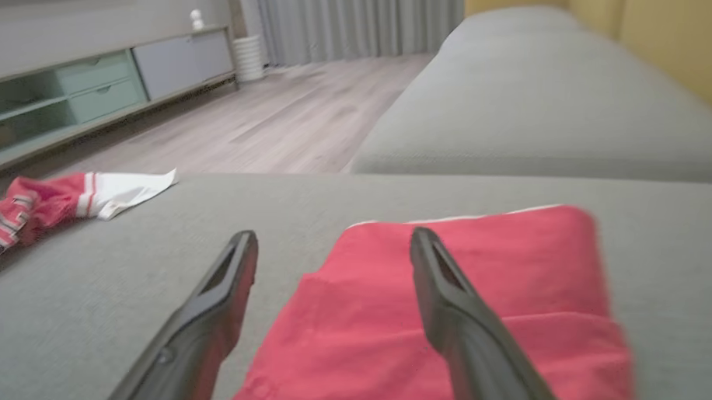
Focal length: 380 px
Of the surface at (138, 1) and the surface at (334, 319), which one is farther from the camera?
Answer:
surface at (138, 1)
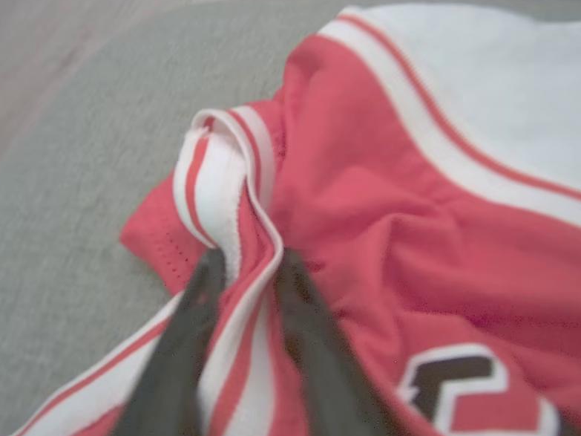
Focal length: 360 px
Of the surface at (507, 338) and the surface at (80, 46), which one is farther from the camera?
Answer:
surface at (80, 46)
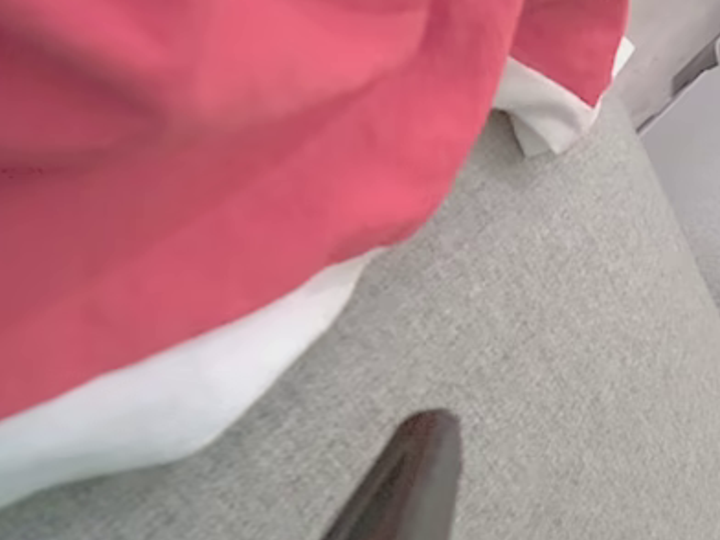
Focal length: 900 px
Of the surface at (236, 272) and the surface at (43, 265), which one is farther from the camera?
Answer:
surface at (236, 272)
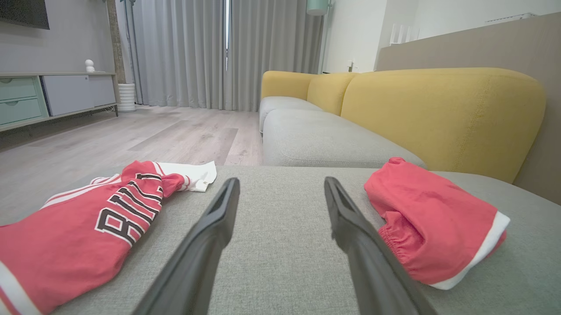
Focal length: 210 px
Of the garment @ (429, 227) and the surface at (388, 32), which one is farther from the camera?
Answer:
surface at (388, 32)
